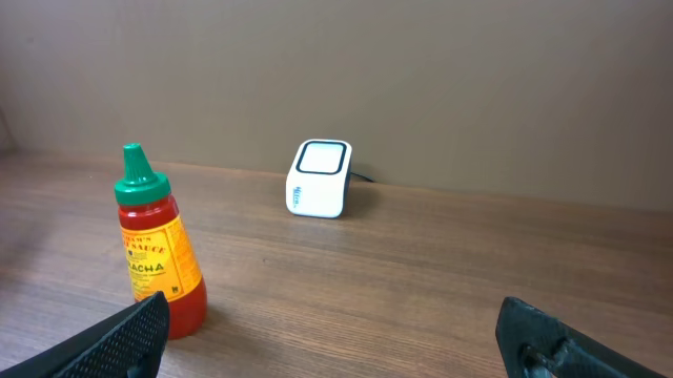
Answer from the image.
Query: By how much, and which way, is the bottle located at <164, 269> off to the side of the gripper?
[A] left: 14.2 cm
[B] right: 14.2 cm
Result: [A] left: 14.2 cm
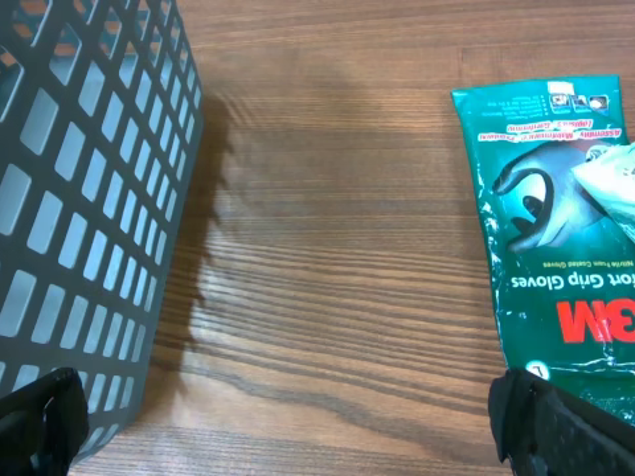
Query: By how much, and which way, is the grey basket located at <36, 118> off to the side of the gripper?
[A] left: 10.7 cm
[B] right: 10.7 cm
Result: [A] left: 10.7 cm
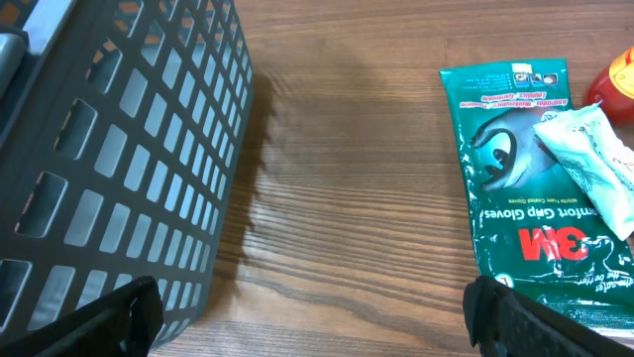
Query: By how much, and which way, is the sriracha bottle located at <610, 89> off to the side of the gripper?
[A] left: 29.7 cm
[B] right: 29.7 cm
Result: [B] right: 29.7 cm
